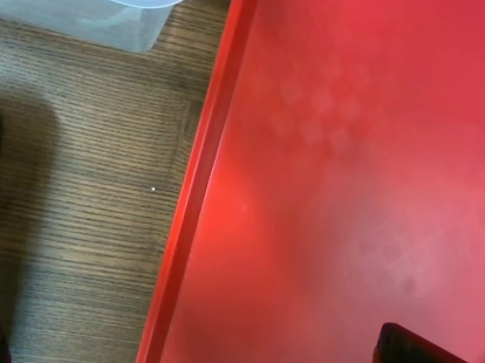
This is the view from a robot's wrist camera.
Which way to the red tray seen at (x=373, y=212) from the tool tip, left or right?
Right.
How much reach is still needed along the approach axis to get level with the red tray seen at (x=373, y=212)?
Roughly 12.3cm.
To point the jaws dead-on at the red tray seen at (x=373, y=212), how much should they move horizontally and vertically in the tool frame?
Right: 10.3cm, then down: 2.5cm.
